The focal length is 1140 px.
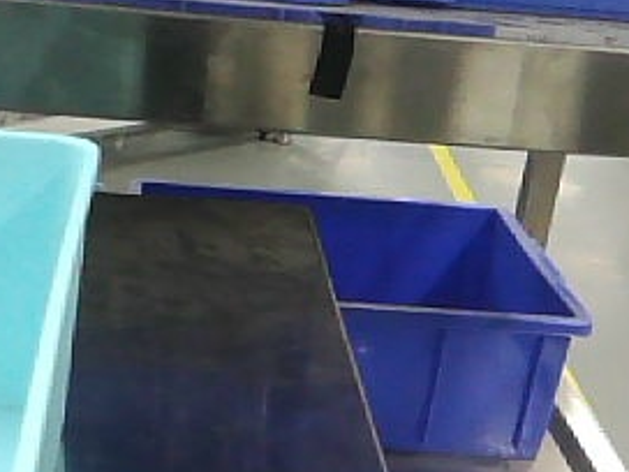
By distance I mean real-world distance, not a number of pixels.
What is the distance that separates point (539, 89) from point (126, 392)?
0.300 m

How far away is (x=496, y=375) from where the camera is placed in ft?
3.870

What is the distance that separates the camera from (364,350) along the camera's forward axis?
3.786ft

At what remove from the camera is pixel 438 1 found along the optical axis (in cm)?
79.7

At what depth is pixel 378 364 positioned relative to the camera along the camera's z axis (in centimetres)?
116.0

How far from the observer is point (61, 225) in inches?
14.89

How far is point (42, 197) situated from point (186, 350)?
117mm

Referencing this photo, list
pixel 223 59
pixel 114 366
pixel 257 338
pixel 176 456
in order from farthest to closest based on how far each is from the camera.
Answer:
pixel 223 59
pixel 257 338
pixel 114 366
pixel 176 456

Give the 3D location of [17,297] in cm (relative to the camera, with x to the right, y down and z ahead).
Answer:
(-10.2, 2.1, 38.5)

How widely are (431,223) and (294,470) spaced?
1.068 m

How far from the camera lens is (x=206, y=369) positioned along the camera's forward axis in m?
0.456

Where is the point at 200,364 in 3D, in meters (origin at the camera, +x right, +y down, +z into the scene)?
(-0.046, 0.052, 0.459)

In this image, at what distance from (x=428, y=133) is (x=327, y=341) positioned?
169 millimetres

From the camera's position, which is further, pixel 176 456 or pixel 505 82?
pixel 505 82

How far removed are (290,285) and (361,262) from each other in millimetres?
891

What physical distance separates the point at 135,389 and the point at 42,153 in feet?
0.353

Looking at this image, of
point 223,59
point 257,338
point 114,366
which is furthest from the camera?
point 223,59

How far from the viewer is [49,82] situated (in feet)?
1.941

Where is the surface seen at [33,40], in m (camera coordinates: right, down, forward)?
(-0.144, -0.100, 0.584)

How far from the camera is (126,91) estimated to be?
597mm

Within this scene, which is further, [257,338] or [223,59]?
[223,59]

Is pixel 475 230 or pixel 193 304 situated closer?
pixel 193 304

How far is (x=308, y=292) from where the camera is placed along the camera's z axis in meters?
0.536
